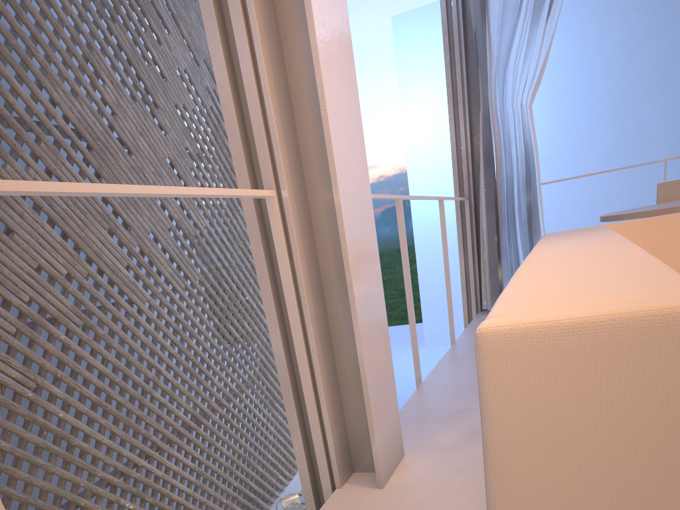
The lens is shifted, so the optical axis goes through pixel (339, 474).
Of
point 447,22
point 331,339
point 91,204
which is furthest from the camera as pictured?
point 91,204

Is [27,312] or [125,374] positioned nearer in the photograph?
[27,312]

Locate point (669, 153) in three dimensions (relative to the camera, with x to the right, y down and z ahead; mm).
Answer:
(4142, -4049, 6878)

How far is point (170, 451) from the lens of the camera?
3037 mm

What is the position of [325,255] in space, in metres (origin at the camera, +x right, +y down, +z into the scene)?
(-0.02, -0.35, 0.88)

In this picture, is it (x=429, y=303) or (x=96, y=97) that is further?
(x=429, y=303)

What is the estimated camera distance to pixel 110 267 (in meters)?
2.64

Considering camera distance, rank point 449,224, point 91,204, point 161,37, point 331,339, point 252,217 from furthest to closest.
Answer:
1. point 449,224
2. point 161,37
3. point 91,204
4. point 331,339
5. point 252,217

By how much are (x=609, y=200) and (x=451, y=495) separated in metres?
8.15

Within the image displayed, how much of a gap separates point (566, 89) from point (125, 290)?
704 cm

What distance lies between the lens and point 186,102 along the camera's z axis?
11.0 feet

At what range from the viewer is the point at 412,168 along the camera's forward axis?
796 cm

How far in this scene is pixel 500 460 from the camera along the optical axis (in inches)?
12.6

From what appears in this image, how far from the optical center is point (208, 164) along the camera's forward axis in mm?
3584

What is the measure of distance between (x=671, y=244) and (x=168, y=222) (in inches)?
111

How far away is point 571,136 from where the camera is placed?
7.15 m

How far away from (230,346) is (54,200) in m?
1.66

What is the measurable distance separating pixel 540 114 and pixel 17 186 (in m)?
8.61

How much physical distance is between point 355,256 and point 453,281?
324 inches

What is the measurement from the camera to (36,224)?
7.26ft

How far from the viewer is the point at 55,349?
228 centimetres

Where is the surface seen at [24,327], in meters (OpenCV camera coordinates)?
(-1.23, -0.58, 2.13)

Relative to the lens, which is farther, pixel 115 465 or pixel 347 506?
pixel 115 465
